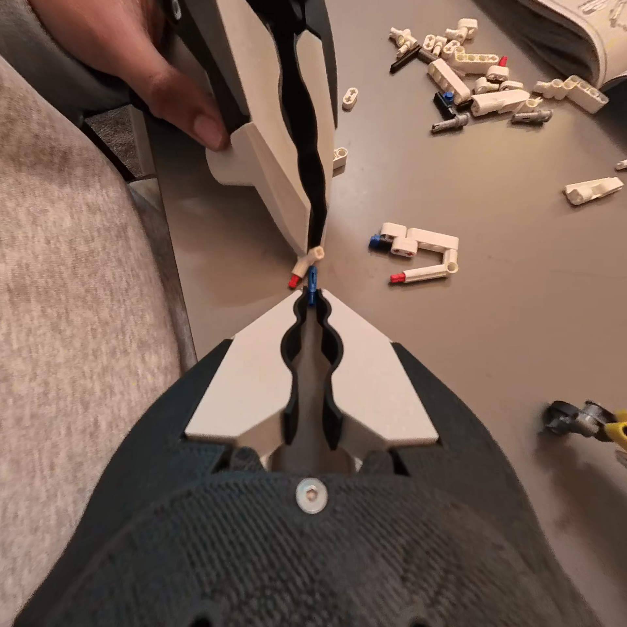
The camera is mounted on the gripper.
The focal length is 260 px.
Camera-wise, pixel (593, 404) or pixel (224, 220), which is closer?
Pixel (593, 404).
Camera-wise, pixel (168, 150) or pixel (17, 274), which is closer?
Pixel (17, 274).
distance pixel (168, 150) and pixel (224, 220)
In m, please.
0.068 metres.
